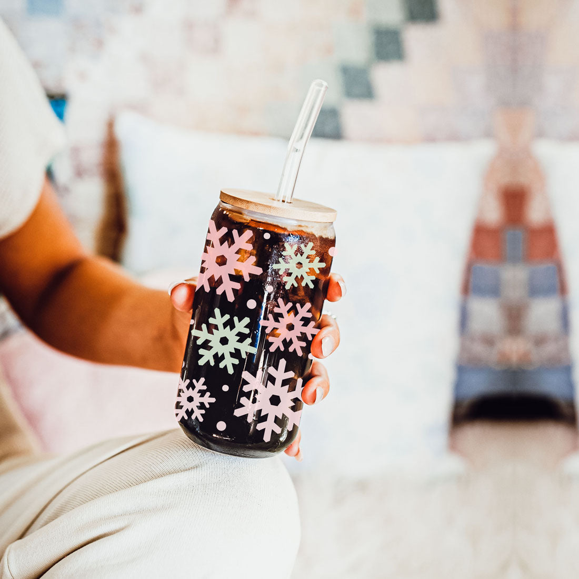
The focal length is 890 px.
Can the hand, opened 0.9 inches, get around the glass straw? Return JSON.

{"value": true}

How far are the bamboo lid near 277,206 and the glass straw near 300,140 from each other? (Unit: inches) Return JSON.

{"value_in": 2.1}

How long is the bamboo lid from one end to the other? (Unit: inches) Return JSON.

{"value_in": 2.6}

I want to know how far the glass straw is from the camera. (Unit: inches) Return JSON.

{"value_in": 20.9}

